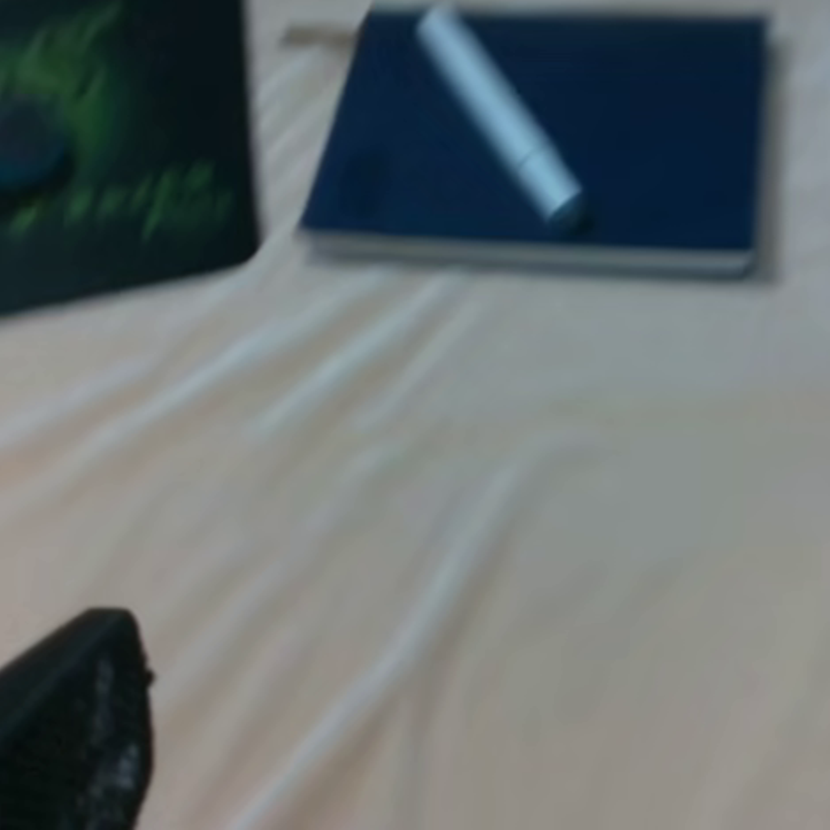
Under 200 mm from my fingertips to the notebook @ 648,103? Format: JSON
=> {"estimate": false}
